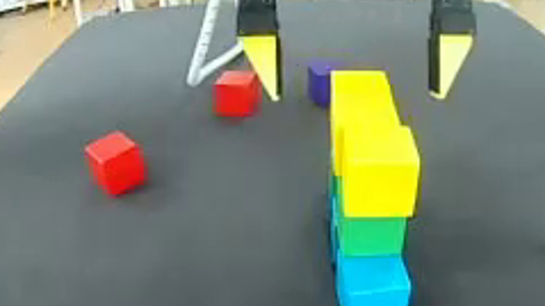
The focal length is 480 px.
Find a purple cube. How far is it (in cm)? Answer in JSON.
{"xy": [318, 74], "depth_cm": 40.5}
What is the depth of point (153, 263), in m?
0.263
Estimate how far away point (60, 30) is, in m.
3.064
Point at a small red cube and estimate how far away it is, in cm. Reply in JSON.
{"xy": [238, 87], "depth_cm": 38.5}
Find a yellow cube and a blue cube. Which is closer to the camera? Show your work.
Yellow cube: pixel (379, 156), depth ≈ 19.6 cm
Blue cube: pixel (375, 286), depth ≈ 21.9 cm
Compare the depths: 19.6 < 21.9
Answer: yellow cube
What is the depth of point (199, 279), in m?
0.256
